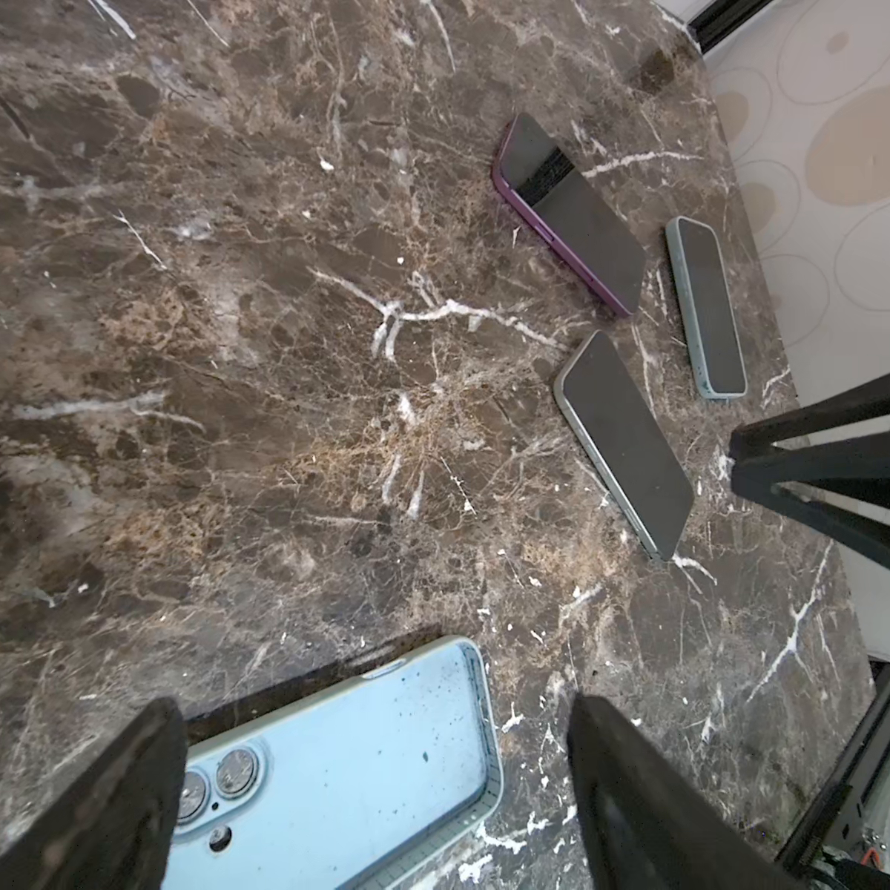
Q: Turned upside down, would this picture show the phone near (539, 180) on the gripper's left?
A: Yes.
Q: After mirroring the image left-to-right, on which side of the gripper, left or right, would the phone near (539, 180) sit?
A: Left.
